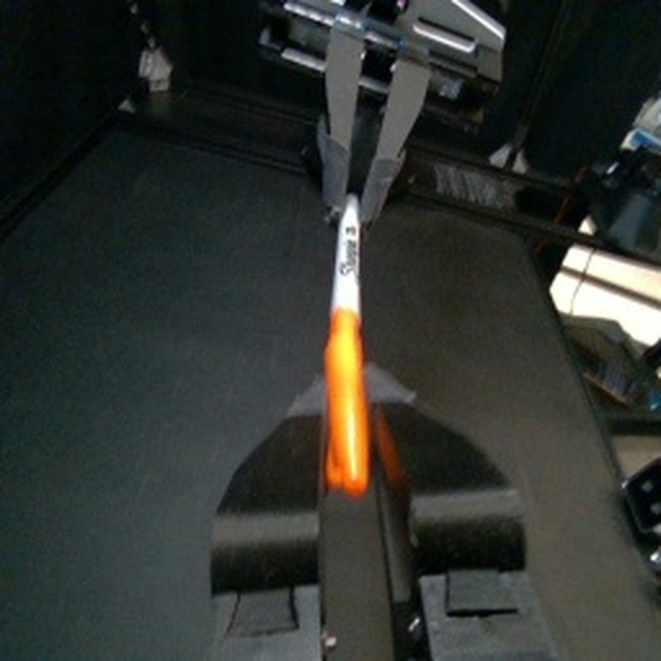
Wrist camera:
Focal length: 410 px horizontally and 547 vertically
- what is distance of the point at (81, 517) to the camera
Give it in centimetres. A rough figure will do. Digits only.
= 34
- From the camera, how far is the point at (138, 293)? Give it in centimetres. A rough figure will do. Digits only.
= 50
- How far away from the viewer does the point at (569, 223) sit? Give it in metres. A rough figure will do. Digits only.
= 0.94
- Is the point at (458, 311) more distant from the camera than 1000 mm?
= no
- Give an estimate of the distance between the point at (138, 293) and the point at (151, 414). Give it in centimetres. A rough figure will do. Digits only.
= 15
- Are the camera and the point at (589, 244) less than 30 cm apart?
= no
